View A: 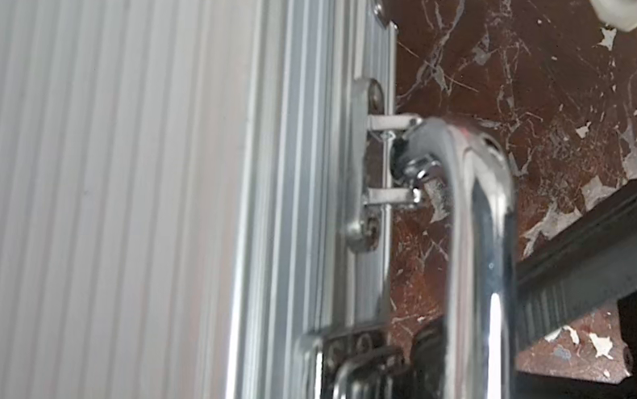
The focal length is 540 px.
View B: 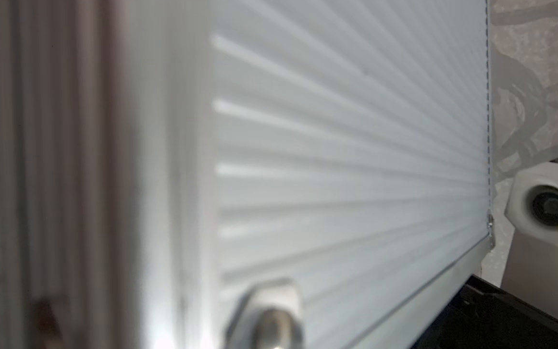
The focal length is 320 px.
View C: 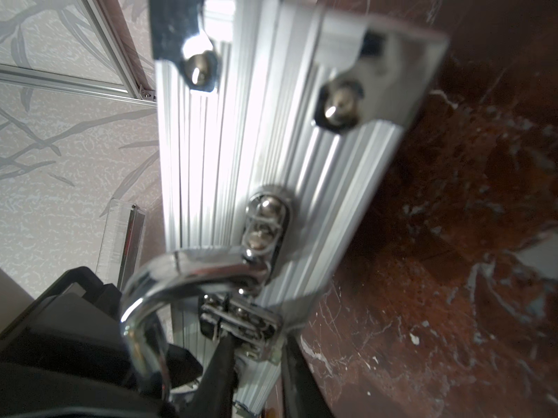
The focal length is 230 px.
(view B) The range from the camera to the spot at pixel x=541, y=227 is 173 mm.
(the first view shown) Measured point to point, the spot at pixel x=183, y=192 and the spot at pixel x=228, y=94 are 15 mm apart.
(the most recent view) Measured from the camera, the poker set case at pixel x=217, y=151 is 61 mm away.
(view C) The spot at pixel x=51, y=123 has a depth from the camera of 591 mm.
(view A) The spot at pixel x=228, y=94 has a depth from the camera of 90 mm.
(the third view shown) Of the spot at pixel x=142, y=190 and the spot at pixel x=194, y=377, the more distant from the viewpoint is the spot at pixel x=142, y=190.
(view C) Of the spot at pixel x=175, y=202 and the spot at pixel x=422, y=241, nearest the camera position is the spot at pixel x=175, y=202.
